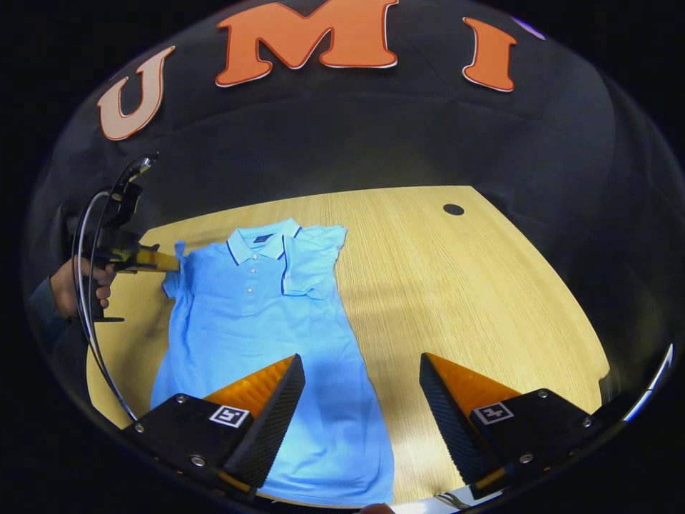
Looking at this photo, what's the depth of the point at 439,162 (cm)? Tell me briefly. Approximately 49.9 cm.
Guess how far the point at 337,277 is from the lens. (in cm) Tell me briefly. Maybe 34.8 cm.
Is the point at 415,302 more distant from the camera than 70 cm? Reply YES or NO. NO
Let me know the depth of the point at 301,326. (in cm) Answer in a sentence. I'd estimate 27.8 cm.
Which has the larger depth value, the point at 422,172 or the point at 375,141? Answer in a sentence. The point at 422,172 is deeper.
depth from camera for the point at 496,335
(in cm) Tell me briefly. About 23.0 cm.
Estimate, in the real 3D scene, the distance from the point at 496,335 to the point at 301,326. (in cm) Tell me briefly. roughly 25.6 cm
